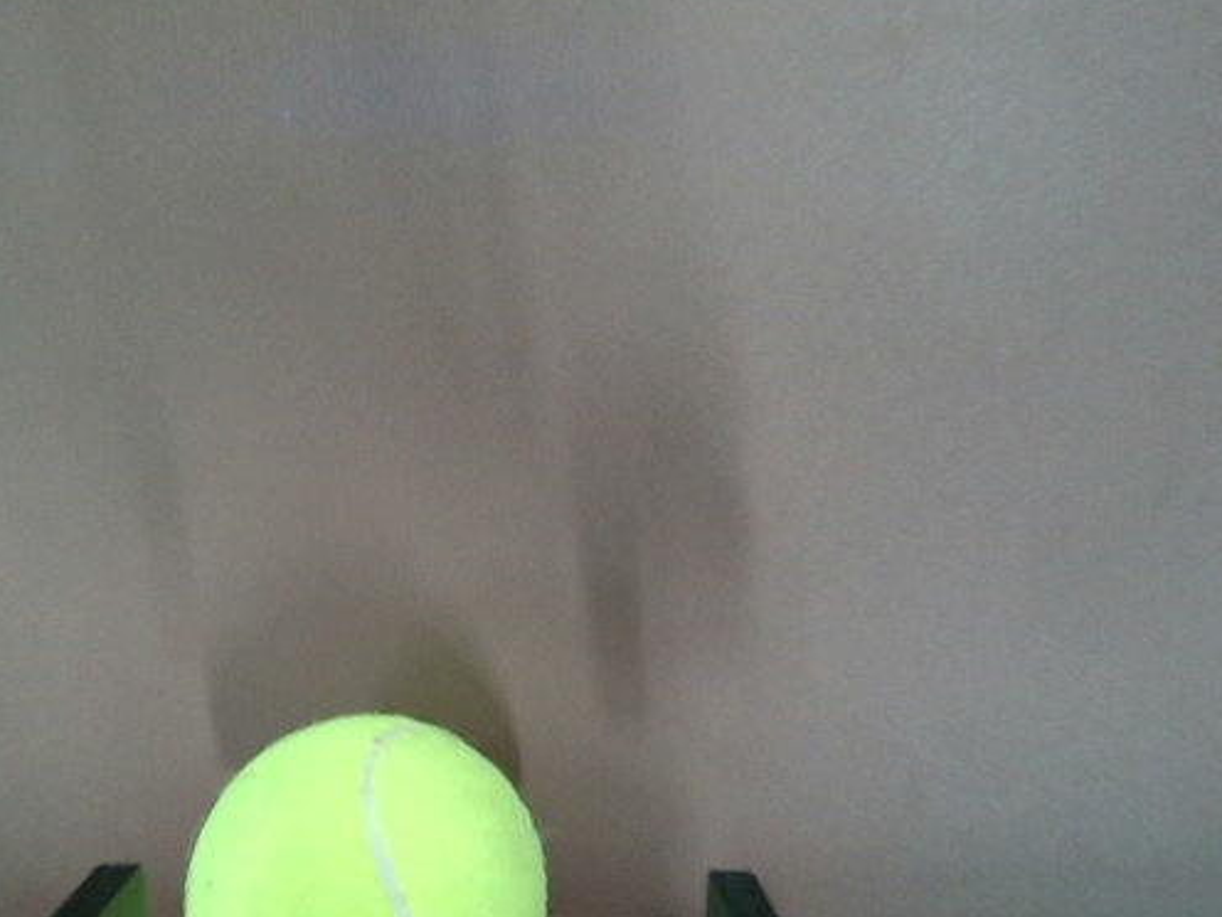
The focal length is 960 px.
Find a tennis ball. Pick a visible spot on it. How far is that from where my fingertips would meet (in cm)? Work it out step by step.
Where the fingertips would meet: pixel (436, 893), depth ≈ 16.4 cm
Tennis ball: pixel (363, 876), depth ≈ 13.7 cm
Ahead = object depth − fingertip depth = 13.7 − 16.4 = -2.7 cm
Right of the fingertips ≈ -0.9 cm
Down from the fingertips ≈ -1.2 cm
Distance = √(ahead² + right² + down²) = √((-2.7)² + (-0.9)² + (-1.2)²) = 3.1 cm
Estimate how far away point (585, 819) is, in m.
0.191
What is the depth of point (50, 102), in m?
0.188
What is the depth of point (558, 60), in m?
0.168
